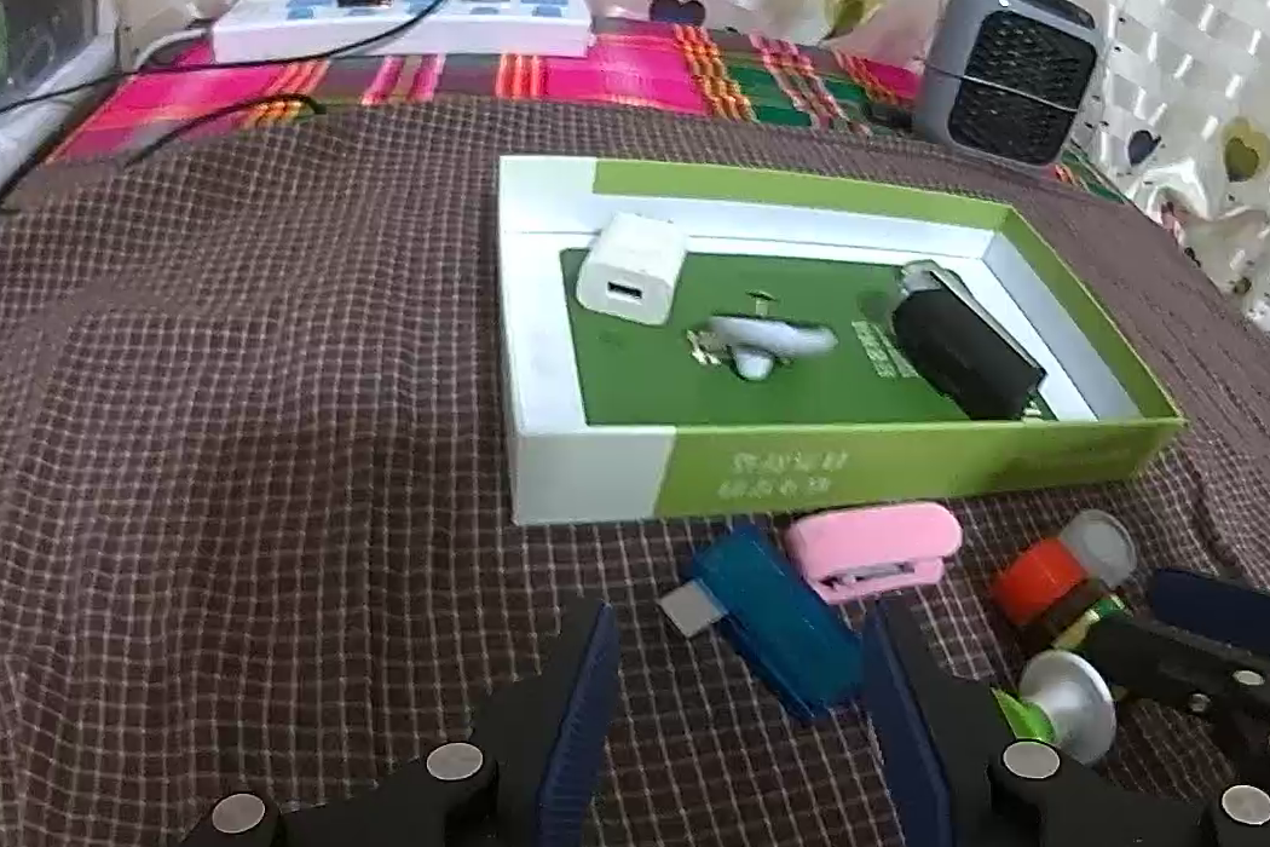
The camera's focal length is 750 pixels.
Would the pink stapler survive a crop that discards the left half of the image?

yes

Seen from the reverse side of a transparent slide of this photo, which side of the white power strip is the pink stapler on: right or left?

left

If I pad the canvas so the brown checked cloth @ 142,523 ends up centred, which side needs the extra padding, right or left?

left

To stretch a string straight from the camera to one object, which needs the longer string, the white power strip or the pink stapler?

the white power strip

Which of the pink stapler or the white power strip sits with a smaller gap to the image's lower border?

the pink stapler

